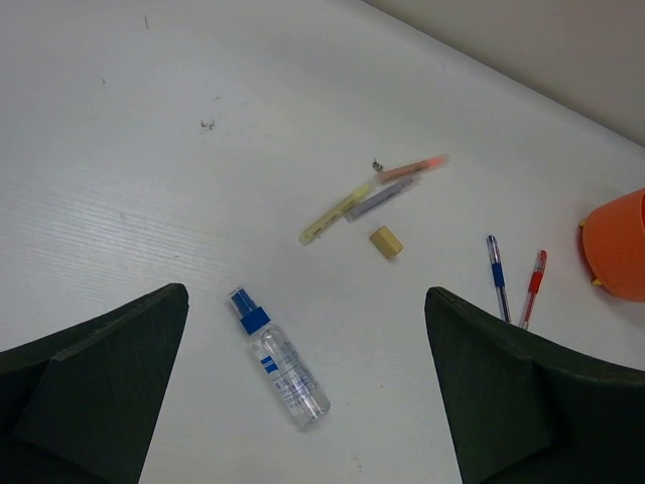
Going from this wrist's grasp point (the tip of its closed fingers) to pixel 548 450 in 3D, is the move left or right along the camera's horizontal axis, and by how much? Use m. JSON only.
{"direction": "right", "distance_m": 0.047}

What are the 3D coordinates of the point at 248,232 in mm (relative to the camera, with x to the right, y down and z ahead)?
(-68, -15, 383)

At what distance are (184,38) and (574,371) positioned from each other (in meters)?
0.473

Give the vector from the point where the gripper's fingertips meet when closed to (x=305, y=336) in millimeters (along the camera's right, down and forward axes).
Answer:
(-7, 66, 223)

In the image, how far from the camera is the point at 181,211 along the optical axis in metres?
0.365

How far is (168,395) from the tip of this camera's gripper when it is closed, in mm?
226

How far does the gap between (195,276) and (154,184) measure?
0.095 m

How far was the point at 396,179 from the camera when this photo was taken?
1.544 feet

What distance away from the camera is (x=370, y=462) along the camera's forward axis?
35.8 cm

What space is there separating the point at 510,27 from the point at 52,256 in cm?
63.5

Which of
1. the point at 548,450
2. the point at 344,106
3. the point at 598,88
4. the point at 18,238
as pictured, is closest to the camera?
the point at 548,450

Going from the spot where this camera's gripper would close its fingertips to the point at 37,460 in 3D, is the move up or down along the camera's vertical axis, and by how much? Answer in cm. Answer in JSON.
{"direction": "down", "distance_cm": 2.3}

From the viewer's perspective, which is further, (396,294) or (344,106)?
(344,106)

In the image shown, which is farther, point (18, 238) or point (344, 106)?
point (344, 106)

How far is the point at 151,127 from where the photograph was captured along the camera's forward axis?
379mm

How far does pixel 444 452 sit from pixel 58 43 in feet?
1.788

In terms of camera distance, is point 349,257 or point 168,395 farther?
point 349,257

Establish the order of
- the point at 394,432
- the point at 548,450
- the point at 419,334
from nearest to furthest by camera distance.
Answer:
1. the point at 548,450
2. the point at 394,432
3. the point at 419,334

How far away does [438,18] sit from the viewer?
564mm

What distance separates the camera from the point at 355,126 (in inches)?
18.62

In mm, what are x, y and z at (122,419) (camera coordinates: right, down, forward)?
(-52, 45, 103)

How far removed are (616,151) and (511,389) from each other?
2.581 ft

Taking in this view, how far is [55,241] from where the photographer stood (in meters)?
0.319

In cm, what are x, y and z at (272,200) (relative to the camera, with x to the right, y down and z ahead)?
(-4.7, -4.9, 40.3)

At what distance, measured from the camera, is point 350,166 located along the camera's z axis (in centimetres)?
45.2

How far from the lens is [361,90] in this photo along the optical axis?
1.629 ft

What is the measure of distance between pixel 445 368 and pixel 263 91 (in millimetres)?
395
